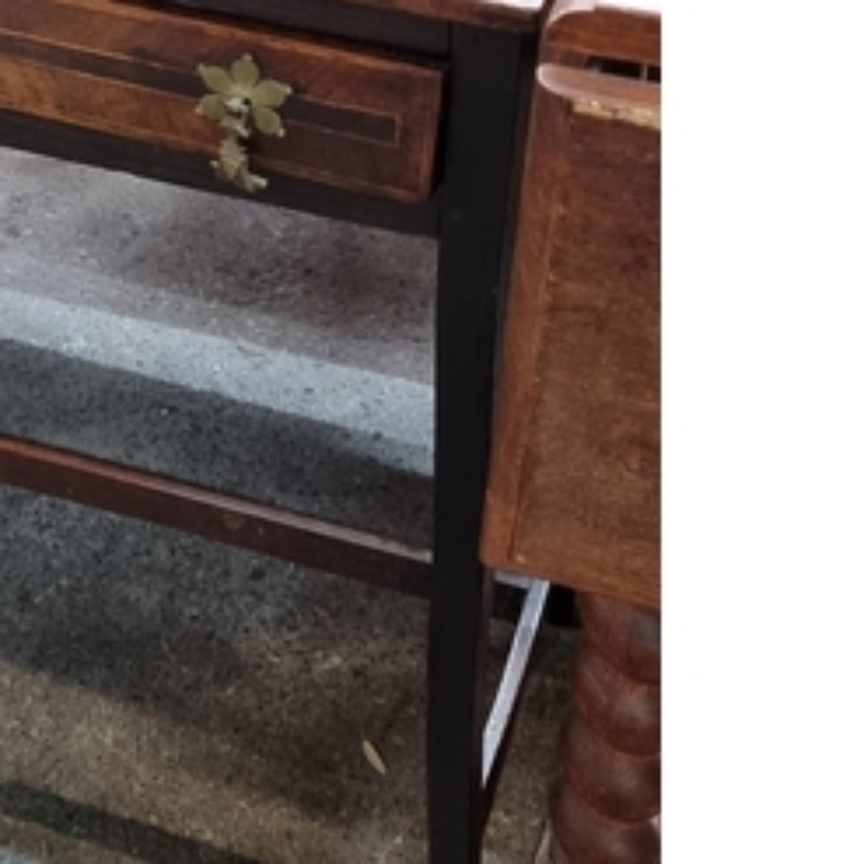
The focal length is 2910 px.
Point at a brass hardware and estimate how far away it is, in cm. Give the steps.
Location: (243, 117)
Edge pixels: (239, 61), (250, 194)
Size in pixels = √((250 - 239)² + (194 - 61)²) = 133 px
True size ≈ 6.4 cm
Depth = focal length · true size / size in pixels = 2910 · 6.4 / 133 = 140.0 cm
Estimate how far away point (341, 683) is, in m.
1.960
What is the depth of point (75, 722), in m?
1.945
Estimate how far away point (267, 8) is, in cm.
138.3
